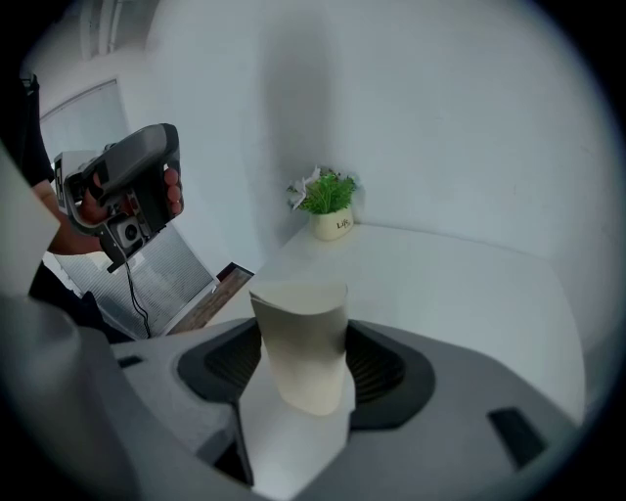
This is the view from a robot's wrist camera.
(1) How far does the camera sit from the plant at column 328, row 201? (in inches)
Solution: ~13.2 inches
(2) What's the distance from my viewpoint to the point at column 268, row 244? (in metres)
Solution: ~0.813 metres
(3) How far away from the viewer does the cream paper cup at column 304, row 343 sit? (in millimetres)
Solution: ~73 millimetres
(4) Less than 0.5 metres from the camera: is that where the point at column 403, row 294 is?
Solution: yes
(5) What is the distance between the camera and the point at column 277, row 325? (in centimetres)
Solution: ~7.6 centimetres
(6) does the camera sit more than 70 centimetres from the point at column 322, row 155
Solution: no
